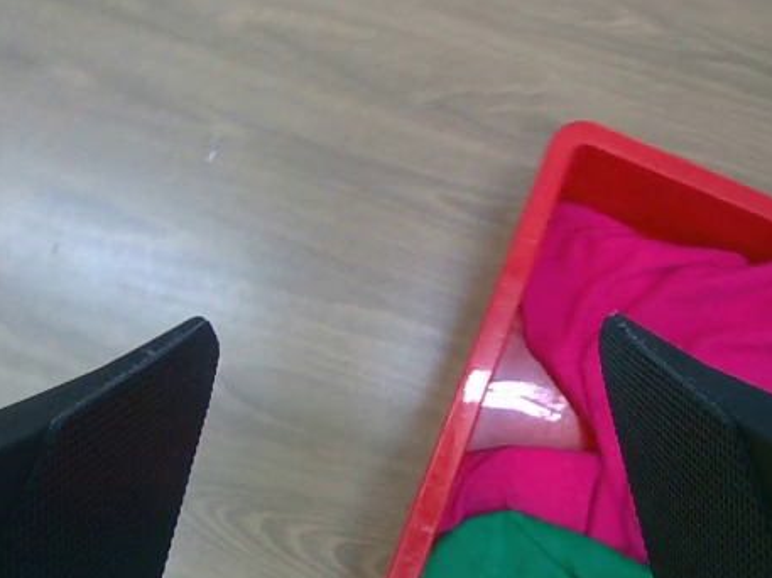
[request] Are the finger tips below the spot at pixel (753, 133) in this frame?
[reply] yes
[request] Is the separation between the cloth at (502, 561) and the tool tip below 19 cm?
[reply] no
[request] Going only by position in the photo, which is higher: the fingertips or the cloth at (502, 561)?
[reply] the fingertips
